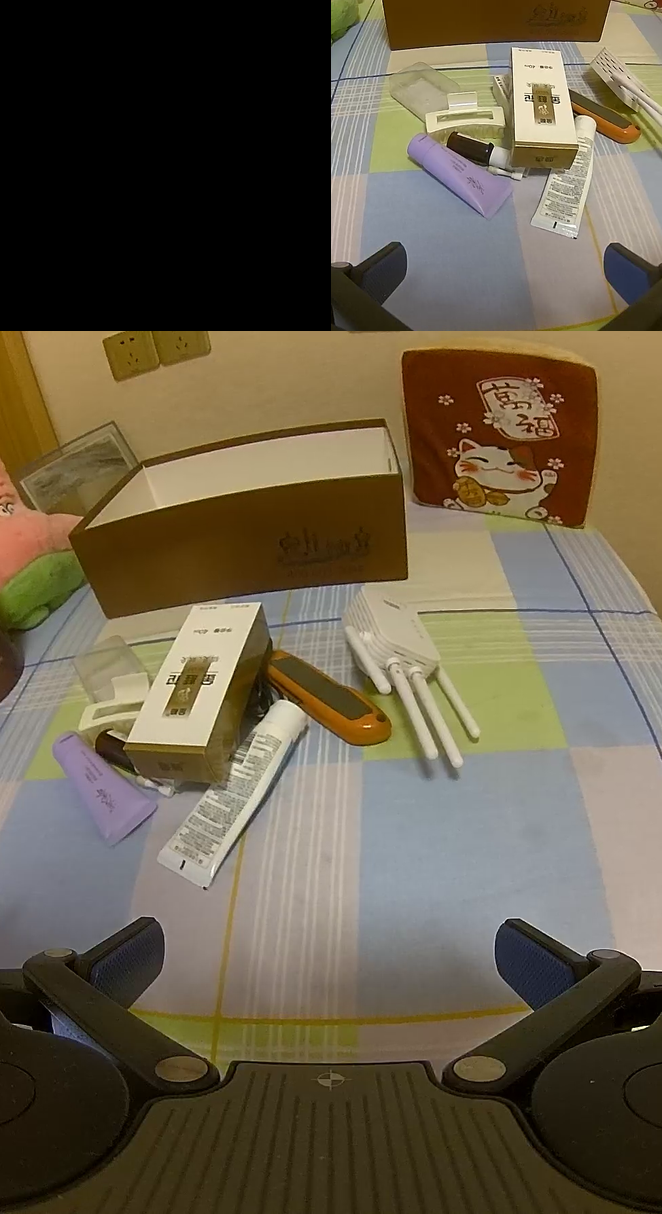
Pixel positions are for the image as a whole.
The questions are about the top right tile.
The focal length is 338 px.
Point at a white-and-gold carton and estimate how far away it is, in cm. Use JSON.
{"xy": [542, 104], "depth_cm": 32.3}
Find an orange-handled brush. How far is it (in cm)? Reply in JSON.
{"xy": [606, 119], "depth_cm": 38.2}
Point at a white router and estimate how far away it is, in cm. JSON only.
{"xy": [624, 85], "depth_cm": 37.1}
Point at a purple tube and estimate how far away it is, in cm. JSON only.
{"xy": [461, 176], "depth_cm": 31.9}
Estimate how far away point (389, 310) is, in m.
0.252
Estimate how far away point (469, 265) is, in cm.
28.3
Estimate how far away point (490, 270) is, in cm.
28.1
